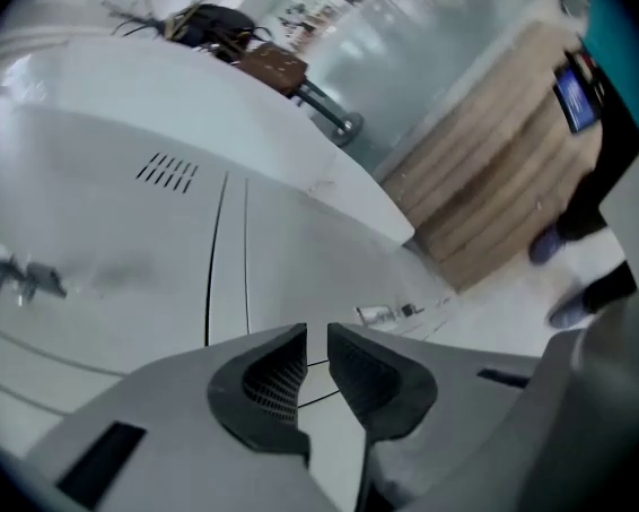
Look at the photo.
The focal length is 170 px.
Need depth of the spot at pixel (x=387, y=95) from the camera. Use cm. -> 79.2 cm.
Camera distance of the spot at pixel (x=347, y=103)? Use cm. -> 105.5 cm.
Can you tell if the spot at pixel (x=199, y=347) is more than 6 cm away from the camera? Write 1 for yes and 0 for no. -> 1
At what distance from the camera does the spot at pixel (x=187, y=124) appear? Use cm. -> 16.6 cm.
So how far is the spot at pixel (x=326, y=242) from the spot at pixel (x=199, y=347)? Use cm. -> 22.9 cm.
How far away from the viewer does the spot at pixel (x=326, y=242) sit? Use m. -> 0.285 m.
